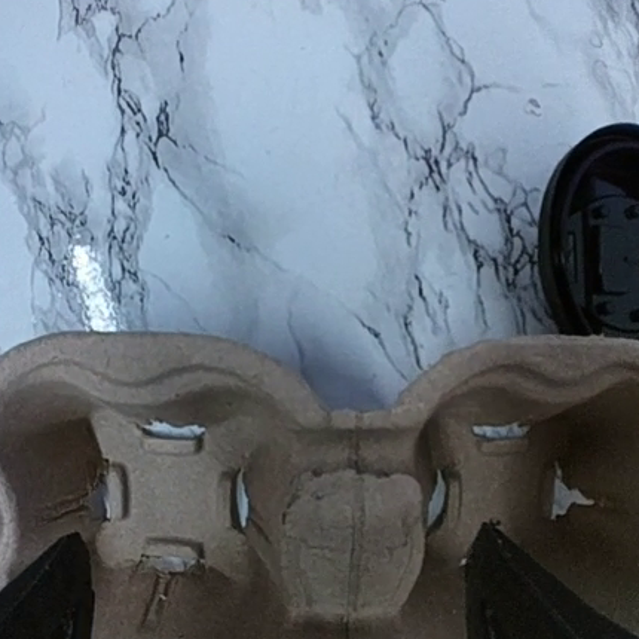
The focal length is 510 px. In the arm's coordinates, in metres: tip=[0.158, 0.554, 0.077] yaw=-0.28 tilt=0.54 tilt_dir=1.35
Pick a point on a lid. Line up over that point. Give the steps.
Lid: at (635, 254)
Where the gripper would land: (282, 531)
Error right in the image ≈ 0.127 m
Error up in the image ≈ 0.074 m
Image right, in the arm's axes = (cos(yaw), sin(yaw)) = (cos(-0.28), sin(-0.28)) = (0.961, -0.276)
Image up, in the arm's axes = (-sin(yaw), cos(yaw)) = (0.276, 0.961)
Move = error right * image right + error up * image up = 0.127 * (0.961, -0.276) + 0.074 * (0.276, 0.961) = (0.142, 0.036) m
New position = tip + move = (0.158, 0.554) + (0.142, 0.036) = (0.300, 0.590) m
Length of the move = sqrt(0.142^2 + 0.036^2) = 0.146 m
Already lined up (within 0.02 m)? 0.146 >= 0.02, so no
